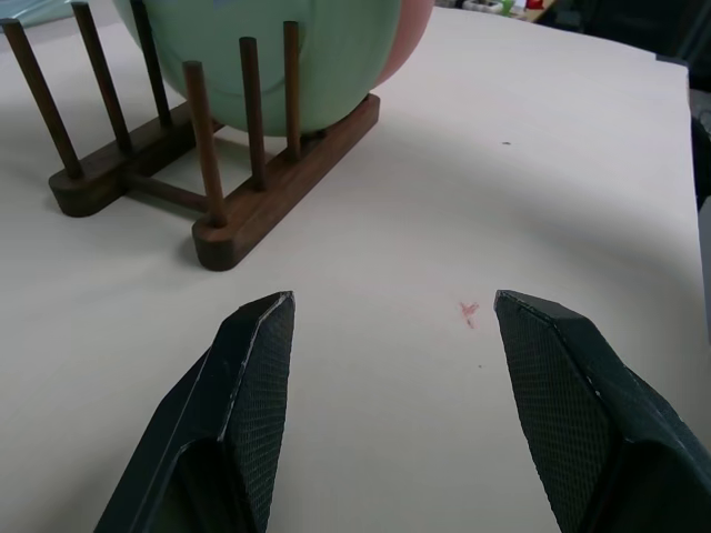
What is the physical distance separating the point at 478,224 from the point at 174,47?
0.706ft

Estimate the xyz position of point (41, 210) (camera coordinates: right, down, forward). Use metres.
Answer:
(-0.179, -0.033, 0.248)

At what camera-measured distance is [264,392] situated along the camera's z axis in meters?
0.077

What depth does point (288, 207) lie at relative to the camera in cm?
26.4

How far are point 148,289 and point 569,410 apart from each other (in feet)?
0.635

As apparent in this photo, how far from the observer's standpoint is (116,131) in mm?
266

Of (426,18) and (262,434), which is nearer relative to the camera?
(262,434)

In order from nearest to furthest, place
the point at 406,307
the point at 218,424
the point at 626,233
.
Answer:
the point at 218,424 → the point at 406,307 → the point at 626,233

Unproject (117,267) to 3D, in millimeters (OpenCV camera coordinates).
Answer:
(-119, -1, 219)

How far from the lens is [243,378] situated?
0.068 m

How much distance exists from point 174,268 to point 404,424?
13.8 centimetres

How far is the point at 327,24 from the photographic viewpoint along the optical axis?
0.223 m

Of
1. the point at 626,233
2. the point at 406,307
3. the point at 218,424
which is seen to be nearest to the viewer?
the point at 218,424

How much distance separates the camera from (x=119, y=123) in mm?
263

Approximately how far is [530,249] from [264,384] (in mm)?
216

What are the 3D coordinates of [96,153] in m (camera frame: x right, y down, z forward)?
(-0.158, -0.070, 0.266)

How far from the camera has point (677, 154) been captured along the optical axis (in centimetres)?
36.8

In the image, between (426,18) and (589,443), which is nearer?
(589,443)

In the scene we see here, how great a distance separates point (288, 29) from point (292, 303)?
0.582ft

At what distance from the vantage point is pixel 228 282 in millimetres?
219

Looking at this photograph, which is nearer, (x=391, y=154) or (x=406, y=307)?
(x=406, y=307)

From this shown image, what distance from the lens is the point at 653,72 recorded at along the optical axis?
53.2 cm

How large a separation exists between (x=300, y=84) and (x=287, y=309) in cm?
18.8
